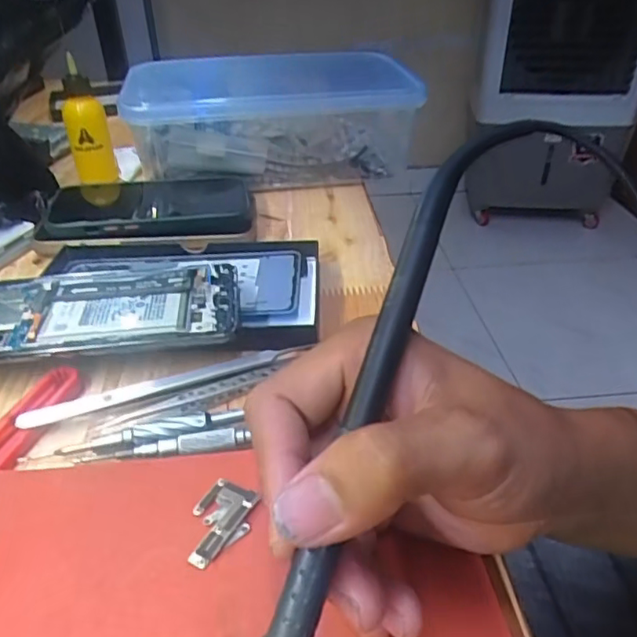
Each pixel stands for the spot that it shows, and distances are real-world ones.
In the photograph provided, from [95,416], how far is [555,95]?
4.368 feet

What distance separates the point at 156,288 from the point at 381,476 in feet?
0.748

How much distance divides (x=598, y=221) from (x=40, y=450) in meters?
1.761

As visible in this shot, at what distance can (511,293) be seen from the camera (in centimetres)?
154.9

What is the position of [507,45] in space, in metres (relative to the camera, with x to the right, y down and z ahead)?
(0.437, -0.631, 1.335)

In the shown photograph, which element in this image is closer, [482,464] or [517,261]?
[482,464]

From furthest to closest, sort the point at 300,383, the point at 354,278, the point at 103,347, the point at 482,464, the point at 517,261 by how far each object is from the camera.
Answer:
the point at 517,261, the point at 354,278, the point at 103,347, the point at 300,383, the point at 482,464

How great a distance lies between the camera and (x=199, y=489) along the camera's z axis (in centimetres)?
24.2

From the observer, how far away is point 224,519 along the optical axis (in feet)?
0.751

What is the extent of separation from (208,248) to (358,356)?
0.239 m

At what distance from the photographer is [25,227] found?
16.60 inches

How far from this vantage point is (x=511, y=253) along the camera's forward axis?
1619 millimetres

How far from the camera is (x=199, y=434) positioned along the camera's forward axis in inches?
10.44

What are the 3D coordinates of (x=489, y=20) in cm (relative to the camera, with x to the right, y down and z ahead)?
(41.5, -72.6, 140.3)

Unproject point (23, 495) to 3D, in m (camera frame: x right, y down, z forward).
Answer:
(-0.124, 0.075, 0.243)

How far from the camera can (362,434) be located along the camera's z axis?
15.0 centimetres

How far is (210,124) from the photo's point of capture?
17.41 inches

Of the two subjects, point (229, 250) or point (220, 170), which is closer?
point (229, 250)

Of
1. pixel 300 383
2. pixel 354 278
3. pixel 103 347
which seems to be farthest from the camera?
pixel 354 278

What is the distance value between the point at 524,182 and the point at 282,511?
1.650 meters

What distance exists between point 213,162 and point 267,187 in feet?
0.170

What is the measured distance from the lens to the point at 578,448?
19.9 cm

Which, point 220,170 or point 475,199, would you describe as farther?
point 475,199
